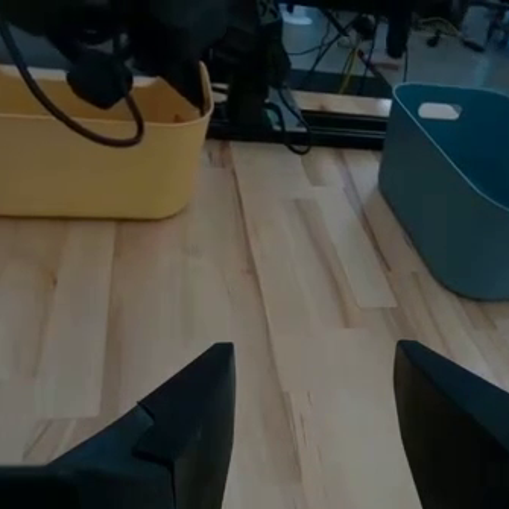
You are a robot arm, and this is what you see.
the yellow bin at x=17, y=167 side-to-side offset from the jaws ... left: 22.6 cm
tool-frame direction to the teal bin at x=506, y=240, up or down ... down
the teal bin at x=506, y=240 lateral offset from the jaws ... right: 21.2 cm
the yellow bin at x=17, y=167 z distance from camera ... 44.2 cm
